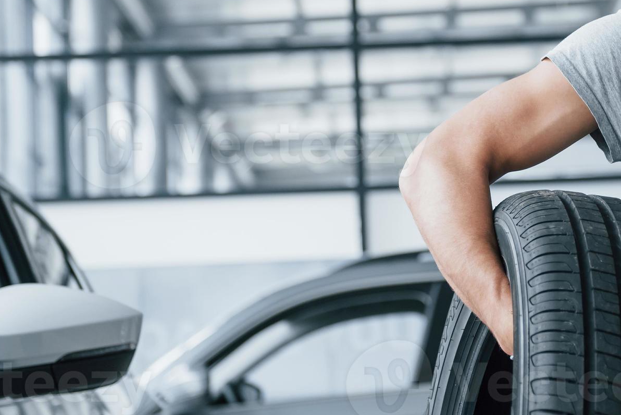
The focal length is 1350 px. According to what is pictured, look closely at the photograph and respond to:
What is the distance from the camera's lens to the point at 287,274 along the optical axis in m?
8.23

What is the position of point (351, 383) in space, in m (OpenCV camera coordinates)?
(0.22, 0.93, 7.17)

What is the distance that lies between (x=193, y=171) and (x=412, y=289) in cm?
410

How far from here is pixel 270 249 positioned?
27.1 feet

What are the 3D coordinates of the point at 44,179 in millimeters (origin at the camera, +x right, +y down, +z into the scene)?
(-1607, -172, 8447)

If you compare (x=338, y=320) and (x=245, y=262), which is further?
(x=245, y=262)

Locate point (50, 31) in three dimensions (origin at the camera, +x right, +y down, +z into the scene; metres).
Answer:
(-1.59, -1.09, 8.54)

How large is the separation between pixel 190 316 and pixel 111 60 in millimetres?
1659

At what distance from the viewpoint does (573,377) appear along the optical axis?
4.98ft

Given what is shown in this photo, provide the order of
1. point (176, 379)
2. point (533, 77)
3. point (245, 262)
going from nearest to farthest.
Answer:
point (533, 77), point (176, 379), point (245, 262)

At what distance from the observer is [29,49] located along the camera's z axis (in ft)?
28.0

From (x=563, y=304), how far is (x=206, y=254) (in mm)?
6791

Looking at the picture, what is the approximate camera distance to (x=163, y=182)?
834 cm

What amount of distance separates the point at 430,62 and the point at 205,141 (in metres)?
1.46

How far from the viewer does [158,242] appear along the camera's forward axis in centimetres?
830

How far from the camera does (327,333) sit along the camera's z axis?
7.47 meters

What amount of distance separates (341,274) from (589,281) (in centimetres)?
287

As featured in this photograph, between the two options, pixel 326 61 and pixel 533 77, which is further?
pixel 326 61

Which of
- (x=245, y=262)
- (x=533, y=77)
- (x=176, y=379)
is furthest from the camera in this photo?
(x=245, y=262)

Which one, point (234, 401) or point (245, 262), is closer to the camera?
point (234, 401)

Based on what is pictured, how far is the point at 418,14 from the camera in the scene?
8399mm

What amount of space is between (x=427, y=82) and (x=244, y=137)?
1.17m

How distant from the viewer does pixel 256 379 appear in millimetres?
7269
